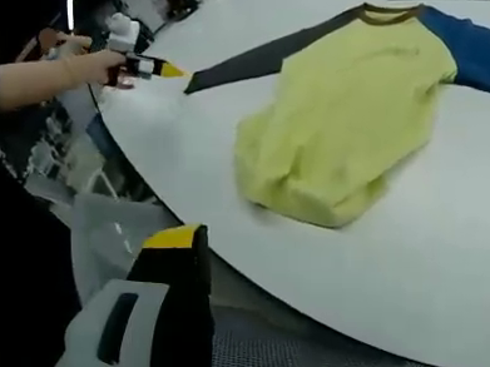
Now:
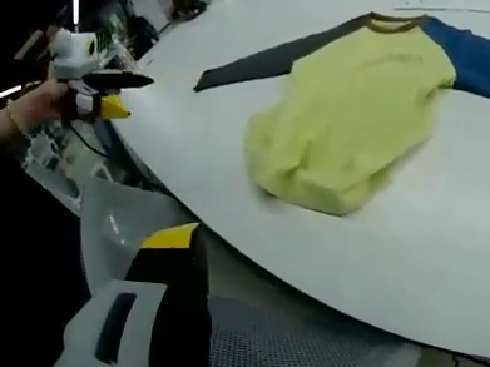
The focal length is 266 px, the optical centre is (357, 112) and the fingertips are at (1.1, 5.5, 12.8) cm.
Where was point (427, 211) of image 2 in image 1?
[429, 220]
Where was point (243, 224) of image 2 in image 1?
[234, 237]
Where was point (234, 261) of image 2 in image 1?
[227, 274]
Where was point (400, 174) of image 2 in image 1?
[398, 180]
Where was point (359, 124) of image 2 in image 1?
[352, 126]
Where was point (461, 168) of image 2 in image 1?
[464, 172]
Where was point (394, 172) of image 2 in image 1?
[392, 178]
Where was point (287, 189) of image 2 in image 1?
[278, 201]
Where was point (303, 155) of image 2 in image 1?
[294, 163]
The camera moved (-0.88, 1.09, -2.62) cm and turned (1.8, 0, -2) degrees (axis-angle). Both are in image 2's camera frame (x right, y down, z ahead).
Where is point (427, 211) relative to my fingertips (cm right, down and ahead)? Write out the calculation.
In image 1: (429, 220)
Lens distortion: too large to triangulate
Depth by eye ~ 24.5 cm
Right of the camera ~ 7.0 cm
Down from the camera ~ 9.8 cm
From the fingertips = (right, down, depth) - fingertips = (7.0, 9.8, 24.5) - (1.1, 5.5, 12.8) = (5.9, 4.3, 11.7) cm
Between the fingers? no
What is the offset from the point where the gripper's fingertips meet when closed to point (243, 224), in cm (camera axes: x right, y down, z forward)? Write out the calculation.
In image 1: (234, 237)
Lens distortion: too large to triangulate
Depth by eye ~ 28.6 cm
Right of the camera ~ -14.0 cm
Down from the camera ~ 13.8 cm
From the fingertips = (right, down, depth) - fingertips = (-14.0, 13.8, 28.6) - (1.1, 5.5, 12.8) = (-15.1, 8.3, 15.8) cm
Between the fingers? no
